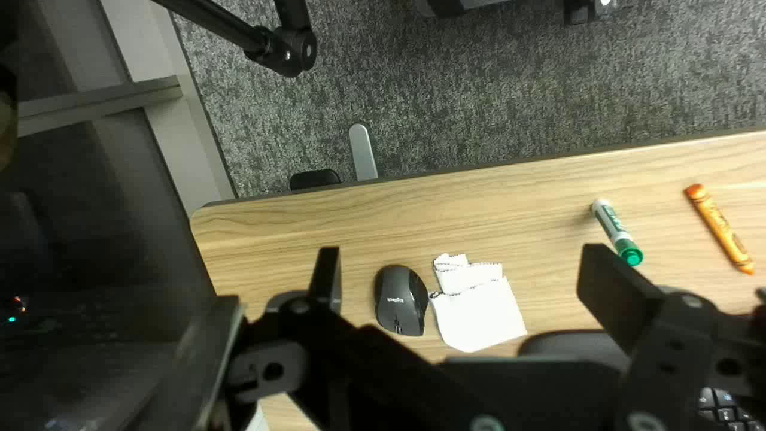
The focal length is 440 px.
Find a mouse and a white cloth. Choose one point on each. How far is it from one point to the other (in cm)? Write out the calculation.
Mouse: at (399, 299), depth ≈ 55.0 cm
White cloth: at (479, 315), depth ≈ 56.4 cm
Offset in the image plane ≈ 10.5 cm
Depth offset = 56.4 - 55.0 = 1.4 cm
Distance = √(offset in the image plane² + depth offset²) = √(10.5² + 1.4²) = 10.6 cm
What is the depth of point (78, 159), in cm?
146.6
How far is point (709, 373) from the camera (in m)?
0.088
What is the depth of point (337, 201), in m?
0.565
